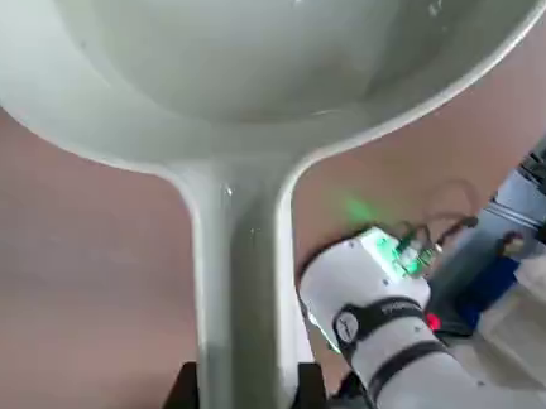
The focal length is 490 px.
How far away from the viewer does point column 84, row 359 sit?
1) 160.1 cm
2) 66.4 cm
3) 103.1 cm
2)
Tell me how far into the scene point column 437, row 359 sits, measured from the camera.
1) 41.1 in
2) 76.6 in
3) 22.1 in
3)
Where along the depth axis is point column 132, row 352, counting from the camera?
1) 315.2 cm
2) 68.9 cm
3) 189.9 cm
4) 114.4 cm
2)
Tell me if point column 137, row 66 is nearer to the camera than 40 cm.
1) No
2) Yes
2)
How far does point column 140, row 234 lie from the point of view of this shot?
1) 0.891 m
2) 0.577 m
2)
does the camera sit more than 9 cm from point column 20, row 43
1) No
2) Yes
2)
